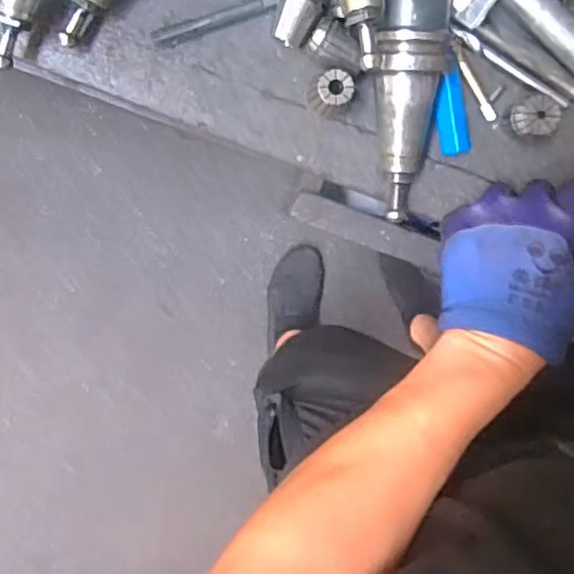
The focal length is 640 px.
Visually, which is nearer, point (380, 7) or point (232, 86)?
point (380, 7)

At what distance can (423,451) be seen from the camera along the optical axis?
0.384m

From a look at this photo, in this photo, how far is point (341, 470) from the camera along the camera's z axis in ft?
1.220

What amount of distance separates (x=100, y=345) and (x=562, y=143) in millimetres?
1041

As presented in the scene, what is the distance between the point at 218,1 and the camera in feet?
1.450

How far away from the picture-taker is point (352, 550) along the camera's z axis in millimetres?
345

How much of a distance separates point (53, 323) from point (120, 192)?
0.973 feet

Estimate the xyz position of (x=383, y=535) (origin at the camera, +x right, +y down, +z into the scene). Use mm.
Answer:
(49, 127, 354)

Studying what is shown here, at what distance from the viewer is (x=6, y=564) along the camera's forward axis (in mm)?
1355

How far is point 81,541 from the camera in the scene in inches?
52.76

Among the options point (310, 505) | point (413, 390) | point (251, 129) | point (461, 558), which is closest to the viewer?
point (461, 558)

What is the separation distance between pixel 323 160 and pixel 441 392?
17.7 centimetres

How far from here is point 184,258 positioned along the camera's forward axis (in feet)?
4.173

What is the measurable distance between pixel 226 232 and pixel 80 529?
26.11 inches

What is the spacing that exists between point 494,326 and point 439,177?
0.114 m

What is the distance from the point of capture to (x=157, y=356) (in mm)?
1315

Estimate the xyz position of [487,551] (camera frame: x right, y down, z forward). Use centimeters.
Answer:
(9.1, 11.9, 31.4)

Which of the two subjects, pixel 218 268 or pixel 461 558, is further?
pixel 218 268

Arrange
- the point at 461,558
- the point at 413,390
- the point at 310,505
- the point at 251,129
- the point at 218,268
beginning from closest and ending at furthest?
the point at 461,558
the point at 310,505
the point at 413,390
the point at 251,129
the point at 218,268

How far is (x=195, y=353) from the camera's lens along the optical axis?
1.308 m

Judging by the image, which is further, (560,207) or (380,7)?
(560,207)

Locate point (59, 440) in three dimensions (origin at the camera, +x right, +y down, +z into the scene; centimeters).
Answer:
(-45.9, 30.3, 132.3)

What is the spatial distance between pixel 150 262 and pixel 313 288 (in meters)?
0.326
